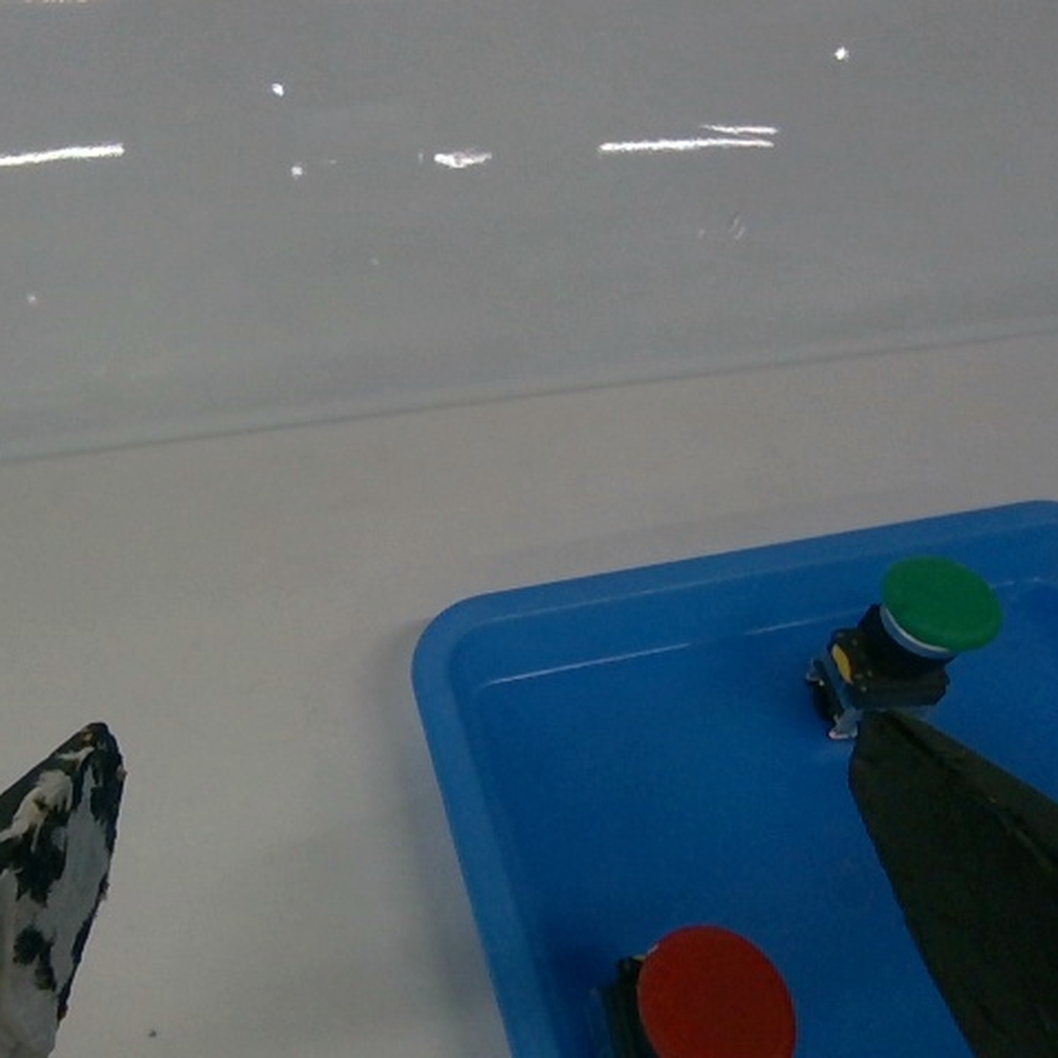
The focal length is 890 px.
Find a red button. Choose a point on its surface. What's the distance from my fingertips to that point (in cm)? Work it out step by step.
Where the fingertips would meet: pixel (498, 750), depth ≈ 10.0 cm
Red button: pixel (715, 1001), depth ≈ 21.5 cm
Ahead = object depth − fingertip depth = 21.5 − 10.0 = 11.5 cm
Right of the fingertips ≈ 6.3 cm
Down from the fingertips ≈ 8.8 cm
Distance = √(ahead² + right² + down²) = √(11.5² + 6.3² + 8.8²) = 15.8 cm
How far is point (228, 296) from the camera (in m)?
0.44
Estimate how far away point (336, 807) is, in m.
0.32
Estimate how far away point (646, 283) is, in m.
0.49
